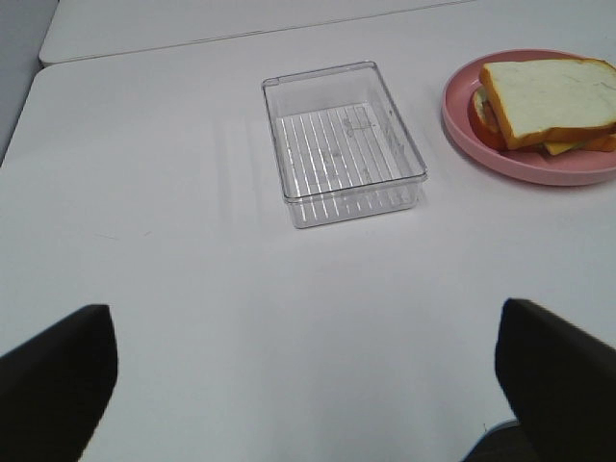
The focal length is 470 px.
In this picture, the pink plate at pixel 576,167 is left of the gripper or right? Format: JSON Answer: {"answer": "right"}
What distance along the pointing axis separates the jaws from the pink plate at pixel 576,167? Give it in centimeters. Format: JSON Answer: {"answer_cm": 35.3}
